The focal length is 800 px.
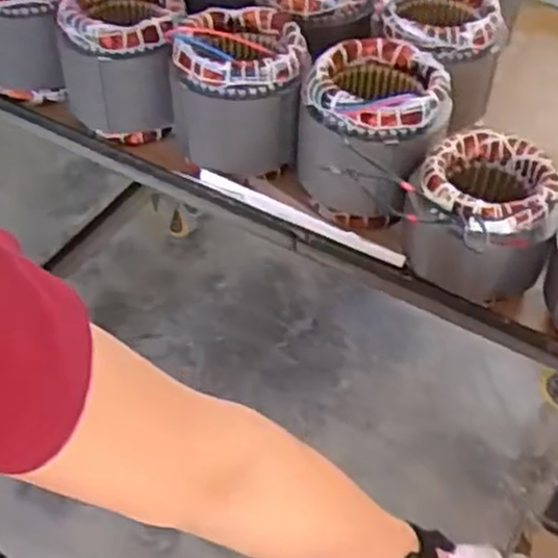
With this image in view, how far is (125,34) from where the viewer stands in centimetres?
83.5

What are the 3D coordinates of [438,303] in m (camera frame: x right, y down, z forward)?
(0.161, 0.024, 0.807)

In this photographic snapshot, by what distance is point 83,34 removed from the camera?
840 millimetres

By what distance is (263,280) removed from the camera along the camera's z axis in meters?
1.69

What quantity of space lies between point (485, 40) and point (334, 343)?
95.3 cm

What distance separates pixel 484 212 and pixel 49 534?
1.03 meters

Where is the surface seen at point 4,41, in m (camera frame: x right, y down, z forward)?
(-0.317, -0.275, 0.916)

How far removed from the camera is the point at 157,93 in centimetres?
88.1

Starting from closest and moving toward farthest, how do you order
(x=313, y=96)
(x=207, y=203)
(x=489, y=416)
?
(x=313, y=96) → (x=207, y=203) → (x=489, y=416)

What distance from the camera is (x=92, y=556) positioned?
1.38 metres

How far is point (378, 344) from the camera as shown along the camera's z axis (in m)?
1.69

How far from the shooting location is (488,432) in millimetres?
1603

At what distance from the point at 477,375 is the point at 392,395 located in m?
0.18

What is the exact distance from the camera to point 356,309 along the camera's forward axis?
5.580ft

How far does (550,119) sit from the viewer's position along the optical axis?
41.73 inches

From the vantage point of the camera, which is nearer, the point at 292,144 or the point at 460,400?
the point at 292,144

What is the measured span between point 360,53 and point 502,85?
0.33 metres

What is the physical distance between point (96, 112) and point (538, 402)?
1.05 metres

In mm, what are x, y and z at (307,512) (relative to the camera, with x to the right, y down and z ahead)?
(16, 130, 453)

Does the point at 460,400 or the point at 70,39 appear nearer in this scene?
the point at 70,39

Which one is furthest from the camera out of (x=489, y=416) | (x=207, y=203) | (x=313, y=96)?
(x=489, y=416)

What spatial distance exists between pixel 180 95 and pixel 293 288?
957 millimetres
